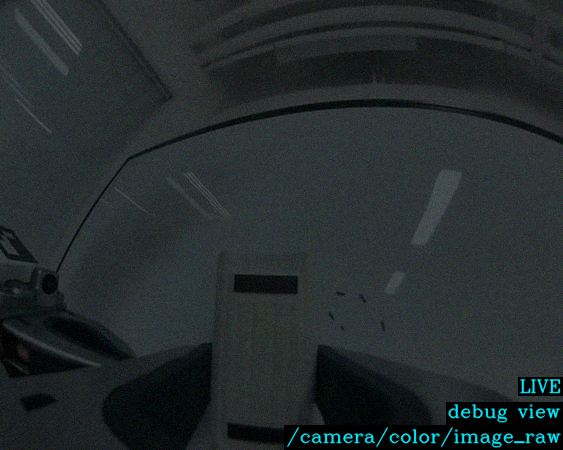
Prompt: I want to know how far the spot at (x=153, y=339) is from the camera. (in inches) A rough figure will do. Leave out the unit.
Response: 6

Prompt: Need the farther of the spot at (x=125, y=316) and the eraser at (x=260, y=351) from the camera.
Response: spot at (x=125, y=316)

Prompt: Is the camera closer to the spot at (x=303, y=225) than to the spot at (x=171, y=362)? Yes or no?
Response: No

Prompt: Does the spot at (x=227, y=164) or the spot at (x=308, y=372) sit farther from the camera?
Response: spot at (x=227, y=164)

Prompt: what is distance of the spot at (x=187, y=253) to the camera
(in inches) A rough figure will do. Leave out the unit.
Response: 8

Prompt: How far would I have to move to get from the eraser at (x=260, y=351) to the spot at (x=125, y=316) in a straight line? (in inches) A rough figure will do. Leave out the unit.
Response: 8

